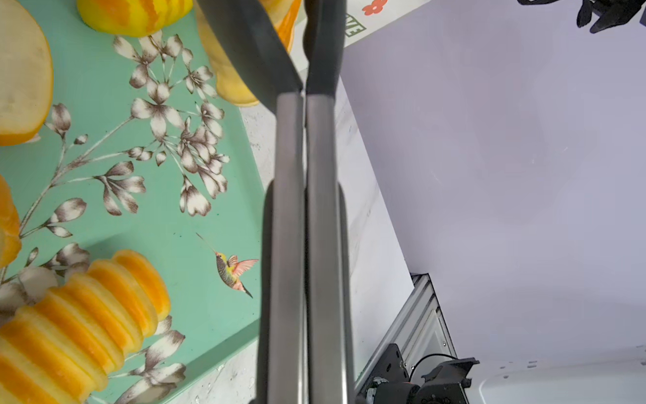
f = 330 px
- Pixel (343, 264) — depth? Reply in plain English.
- It's roughly 7.5 cm from the lens.
- Which is closer: pixel (377, 97), pixel (474, 48)? Reply in plain English.
- That's pixel (474, 48).
- Tell me the distance between the camera and pixel (288, 306). Reply in plain English.
- I'd estimate 6.9 cm.
- What is the range offset of pixel (161, 193) behind pixel (124, 384)? Reply in plain English.
- It's 6.0 cm farther away.
- Distance of pixel (279, 107) from the lens? Reply in plain English.
- That's 8.6 cm.
- I'm wondering how far pixel (474, 48) is from pixel (161, 193). Reply in plain English.
- They're about 52.5 cm apart.
